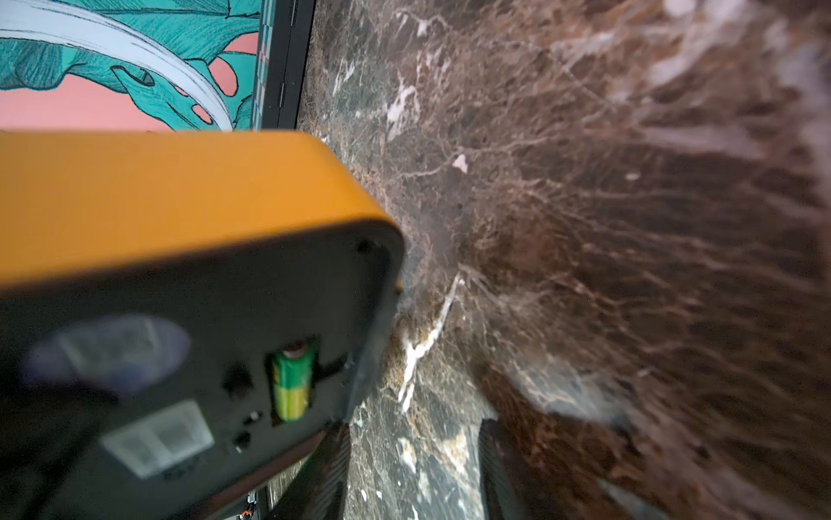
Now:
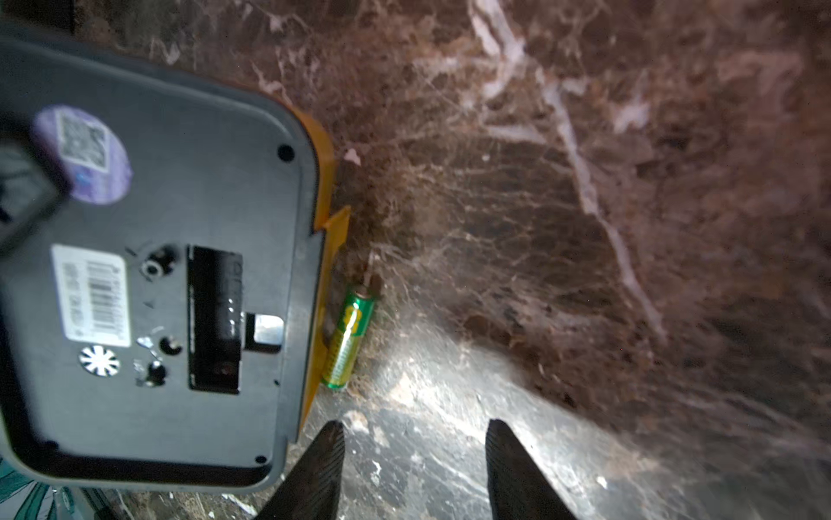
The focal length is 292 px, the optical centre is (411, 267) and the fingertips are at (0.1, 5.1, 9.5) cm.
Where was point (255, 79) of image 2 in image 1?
[396, 85]
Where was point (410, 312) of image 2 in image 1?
[483, 361]
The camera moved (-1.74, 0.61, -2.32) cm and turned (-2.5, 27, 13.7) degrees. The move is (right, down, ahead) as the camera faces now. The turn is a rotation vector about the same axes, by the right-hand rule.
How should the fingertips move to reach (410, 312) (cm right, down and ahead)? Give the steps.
In image 1: (483, 361)
Lens distortion: small
Corrected for the turn = (483, 361) rotated by (2.5, -27, -13.7) degrees = (362, 343)
Disparity in x = 362 - 410 = -48 px
Pixels from centre = 362 - 411 = -49 px
Depth = (focal length * move right - pixels from centre * move ahead) / disparity = (292 * (-1.74) - (-49) * (-2.32)) / (-48) = (-508.08 - 113.68) / (-48) = -621.76 / (-48) = 13.0 cm
Right of the camera = (x - centre x) * depth / focal length = (410 - 411) * 13.0 / 292 = 0.0 cm
Down from the camera = (y - centre y) * depth / focal length = (312 - 267) * 13.0 / 292 = 2.0 cm
Offset = (right, down, depth) - fingertips = (0.0, 2.0, 13.0) - (0.1, 5.1, 9.5) = (-0.1, -3.1, 3.5) cm
Between the fingers? no
